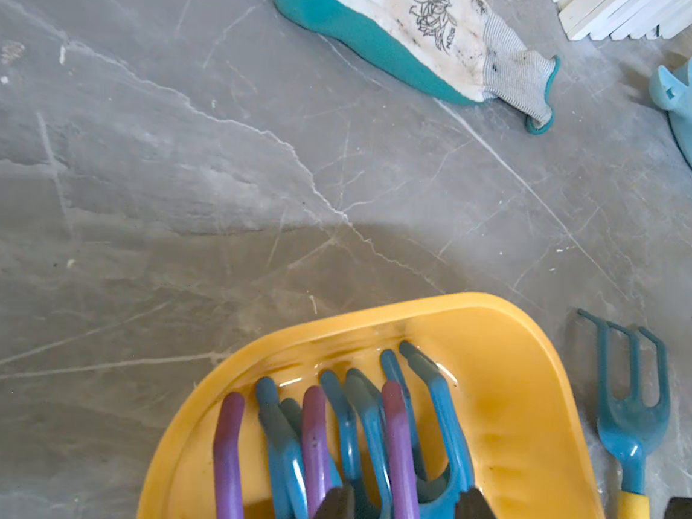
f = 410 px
Quick check: is the loose rake near (631, 425) left or right of the hand in the frame?

right

relative to the loose rake near (631, 425), is the teal glove near (418, 11) left or right in the picture?

left

To reach the loose rake near (631, 425), which vertical direction in the picture must the teal glove near (418, 11) travel?

down

